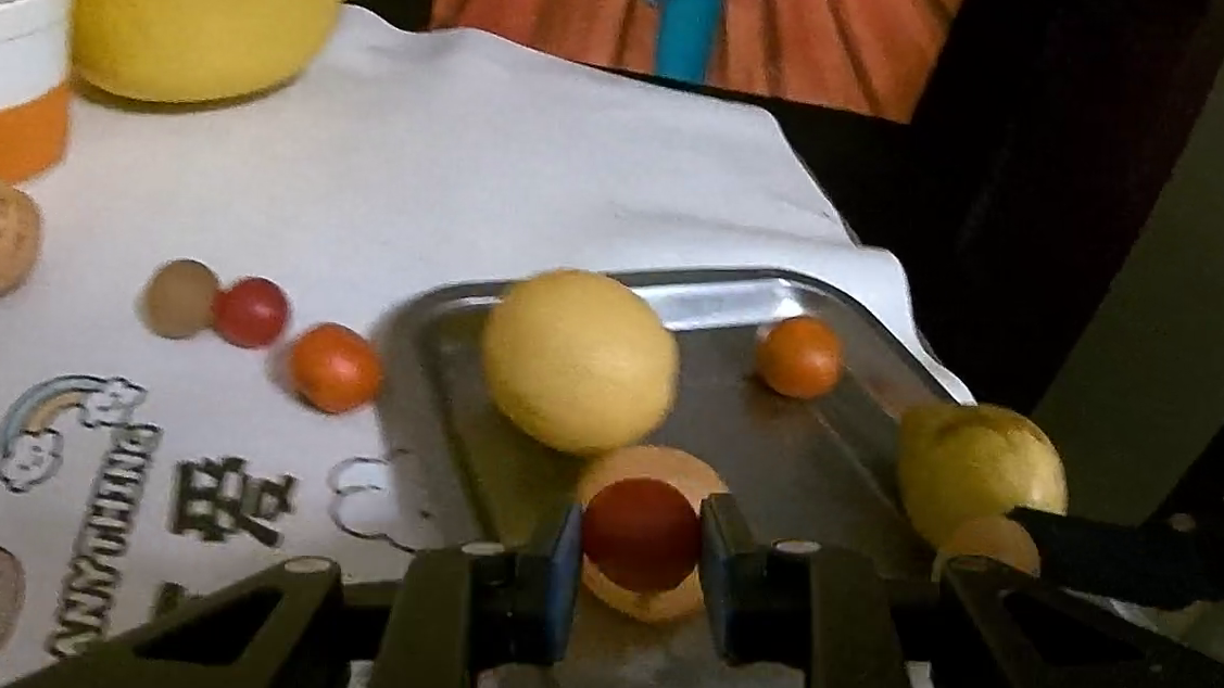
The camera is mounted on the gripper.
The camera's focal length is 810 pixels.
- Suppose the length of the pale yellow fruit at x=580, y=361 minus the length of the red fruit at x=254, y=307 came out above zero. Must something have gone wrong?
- No
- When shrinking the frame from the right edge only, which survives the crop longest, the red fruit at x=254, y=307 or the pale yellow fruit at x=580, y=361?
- The red fruit
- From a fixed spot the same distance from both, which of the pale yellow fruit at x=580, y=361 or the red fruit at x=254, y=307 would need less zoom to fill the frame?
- The pale yellow fruit
